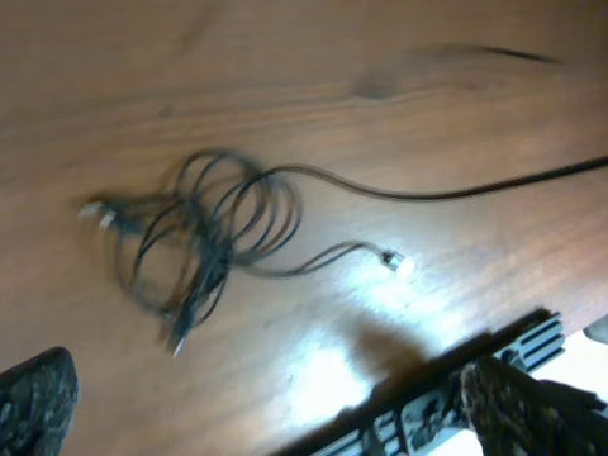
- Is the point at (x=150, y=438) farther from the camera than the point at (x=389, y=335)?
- No.
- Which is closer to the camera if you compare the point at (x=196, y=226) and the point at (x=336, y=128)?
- The point at (x=196, y=226).
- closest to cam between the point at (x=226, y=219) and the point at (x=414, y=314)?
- The point at (x=226, y=219).
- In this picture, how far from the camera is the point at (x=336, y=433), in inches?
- About 17.2 inches.
